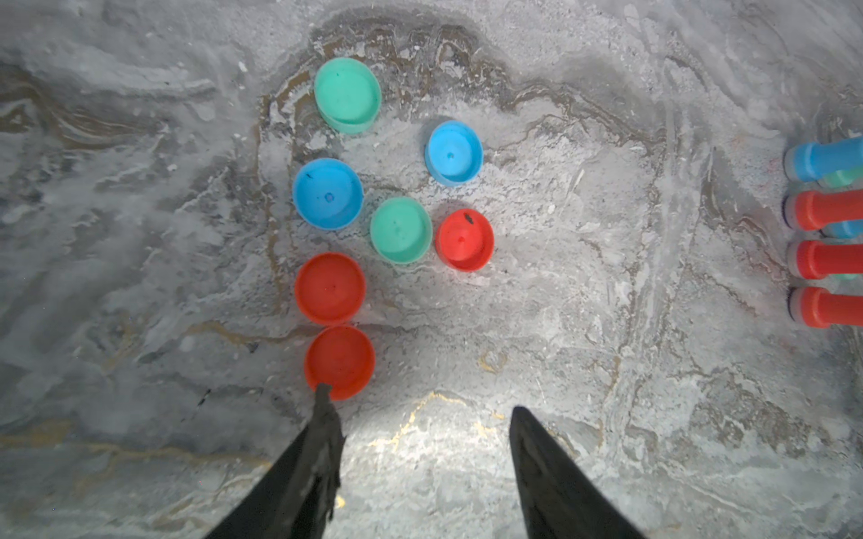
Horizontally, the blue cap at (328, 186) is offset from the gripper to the left.
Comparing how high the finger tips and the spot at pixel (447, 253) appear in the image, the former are lower.
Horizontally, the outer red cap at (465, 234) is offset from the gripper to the right.
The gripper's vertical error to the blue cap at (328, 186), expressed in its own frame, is 2.2 in up.
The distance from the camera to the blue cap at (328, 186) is 4.9 in.
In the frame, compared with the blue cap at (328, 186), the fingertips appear lower.
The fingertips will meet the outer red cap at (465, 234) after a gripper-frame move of 0.7 in right, 1.3 in up and 2.6 in forward.
